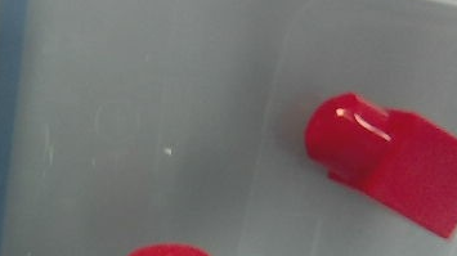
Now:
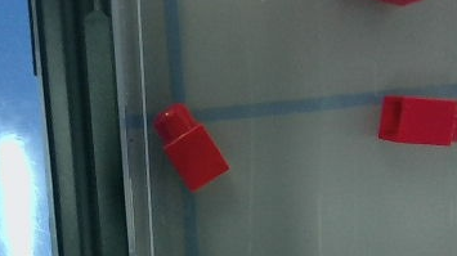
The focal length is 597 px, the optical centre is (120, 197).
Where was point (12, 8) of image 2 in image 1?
out of view
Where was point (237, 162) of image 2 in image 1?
out of view
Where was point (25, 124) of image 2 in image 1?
out of view
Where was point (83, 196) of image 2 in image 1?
out of view
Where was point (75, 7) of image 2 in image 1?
out of view
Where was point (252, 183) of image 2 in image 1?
out of view
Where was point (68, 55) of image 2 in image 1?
out of view
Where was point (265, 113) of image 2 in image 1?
out of view
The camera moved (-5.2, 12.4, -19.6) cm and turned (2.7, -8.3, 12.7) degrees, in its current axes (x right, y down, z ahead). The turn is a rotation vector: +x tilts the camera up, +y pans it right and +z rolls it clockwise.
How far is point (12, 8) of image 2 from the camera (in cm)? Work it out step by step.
In image 1: out of view, so can't triangulate
Depth ≈ 42.7 cm
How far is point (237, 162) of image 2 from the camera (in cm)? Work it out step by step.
In image 1: out of view, so can't triangulate
Depth ≈ 44.0 cm
